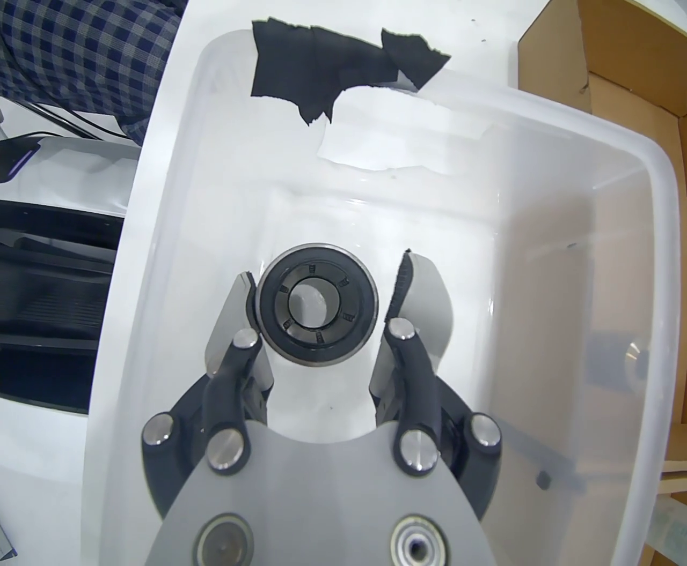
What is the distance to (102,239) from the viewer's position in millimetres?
469

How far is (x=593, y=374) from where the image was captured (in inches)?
4.20

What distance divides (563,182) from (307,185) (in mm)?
149

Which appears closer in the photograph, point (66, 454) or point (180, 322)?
point (180, 322)

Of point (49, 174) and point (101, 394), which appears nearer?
point (101, 394)

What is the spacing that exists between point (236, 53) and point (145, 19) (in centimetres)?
26.8

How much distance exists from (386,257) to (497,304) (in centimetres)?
8.6

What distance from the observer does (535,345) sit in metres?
0.14

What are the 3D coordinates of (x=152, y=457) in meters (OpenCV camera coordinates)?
(-0.045, 0.047, 0.061)

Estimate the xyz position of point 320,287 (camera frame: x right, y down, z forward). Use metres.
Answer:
(-0.005, 0.007, 0.109)

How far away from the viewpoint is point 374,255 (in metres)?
0.18

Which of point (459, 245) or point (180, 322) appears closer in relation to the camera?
point (180, 322)

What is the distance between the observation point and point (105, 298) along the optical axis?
0.45m

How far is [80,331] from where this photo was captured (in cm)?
43.9

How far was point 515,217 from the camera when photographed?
171 millimetres

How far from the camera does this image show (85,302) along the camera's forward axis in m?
0.44

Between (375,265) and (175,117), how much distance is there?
17.9 cm
